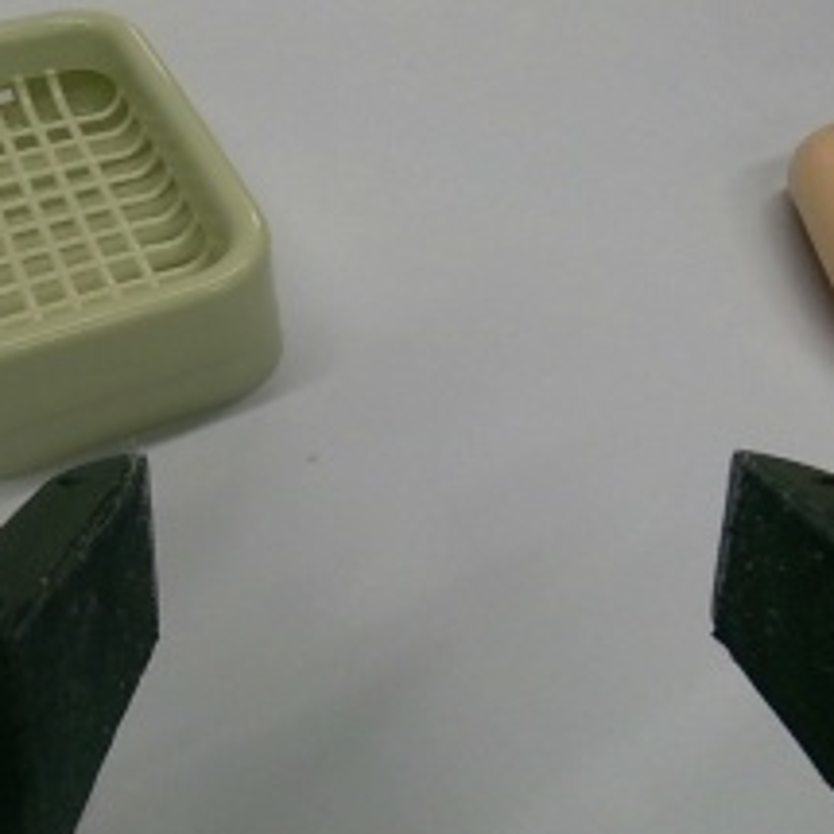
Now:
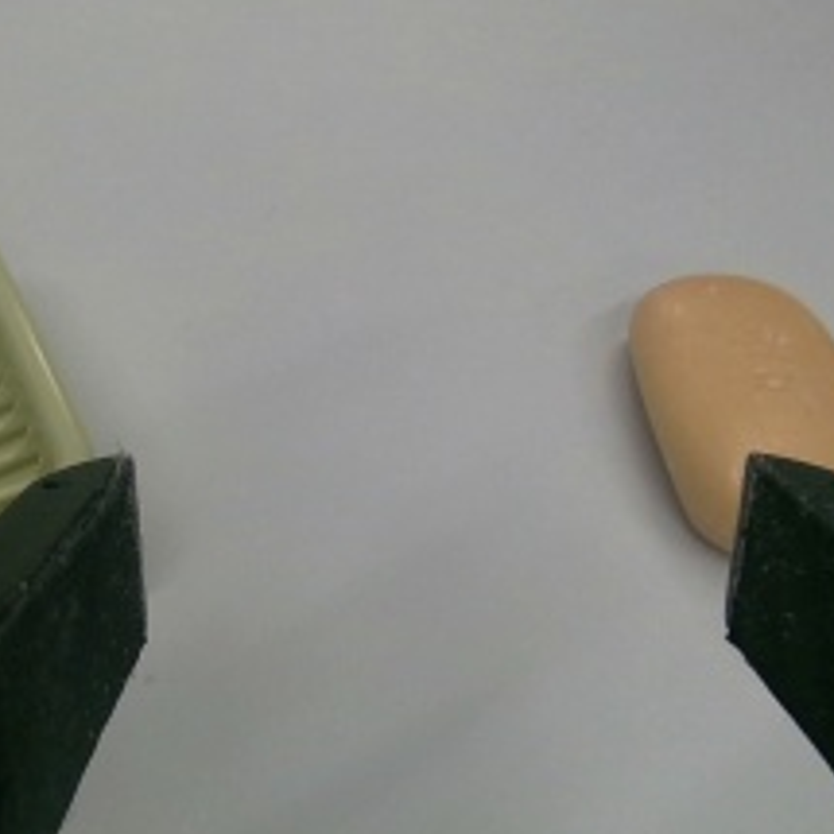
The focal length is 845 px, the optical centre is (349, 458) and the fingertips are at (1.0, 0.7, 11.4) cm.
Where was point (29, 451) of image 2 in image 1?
[195, 241]
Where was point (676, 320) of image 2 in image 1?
out of view
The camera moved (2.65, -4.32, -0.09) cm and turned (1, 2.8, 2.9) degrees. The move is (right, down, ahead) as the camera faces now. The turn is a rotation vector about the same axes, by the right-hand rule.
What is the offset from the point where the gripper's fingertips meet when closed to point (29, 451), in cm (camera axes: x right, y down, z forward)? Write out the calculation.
Same point in image 1: (195, 241)
Lens distortion: small
Without the rotation = (195, 241) rotated by (-1, -2.8, -2.9) degrees = (142, 264)
Disparity in y = 264 - 451 = -187 px
Pixels from centre = 264 - 458 = -194 px
Depth = (focal length × move down - pixels from centre × move ahead) / disparity = (845 × (-4.32) - (-194) × (-0.09)) / (-187) = (-3650.4 - 17.46) / (-187) = -3667.86 / (-187) = 19.6 cm
Right of the camera = (x - centre x) × depth / focal length = (29 - 349) × 19.6 / 845 = -7.4 cm
Down from the camera = (y - centre y) × depth / focal length = (451 - 458) × 19.6 / 845 = -0.2 cm
From the fingertips = (right, down, depth) - fingertips = (-7.4, -0.2, 19.6) - (1.0, 0.7, 11.4) = (-8.4, -0.9, 8.2) cm
Between the fingers? no
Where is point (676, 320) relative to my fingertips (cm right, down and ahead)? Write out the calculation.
Same point in image 1: out of view, so can't triangulate
Depth by eye ≈ 22.7 cm
Right of the camera = (x - centre x) × depth / focal length = (676 - 349) × 22.7 / 845 = 8.8 cm
Down from the camera = (y - centre y) × depth / focal length = (320 - 458) × 22.7 / 845 = -3.7 cm
From the fingertips = (right, down, depth) - fingertips = (8.8, -3.7, 22.7) - (1.0, 0.7, 11.4) = (7.8, -4.4, 11.3) cm
Between the fingers? no
